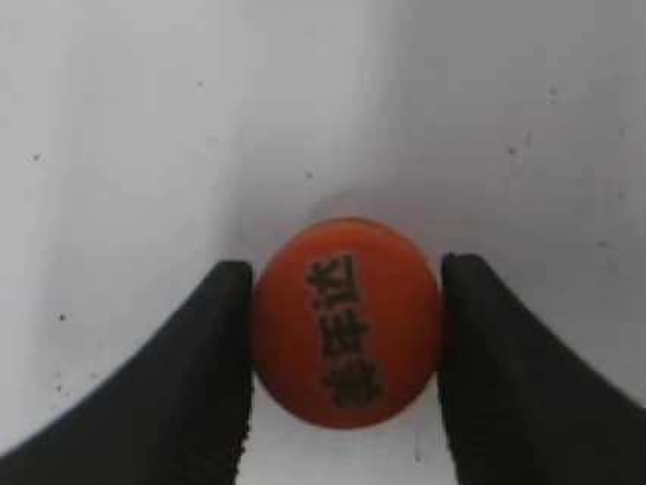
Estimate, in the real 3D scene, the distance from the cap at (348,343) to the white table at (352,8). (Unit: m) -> 0.055
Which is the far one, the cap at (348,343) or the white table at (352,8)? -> white table
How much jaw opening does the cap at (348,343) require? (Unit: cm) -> 2.7
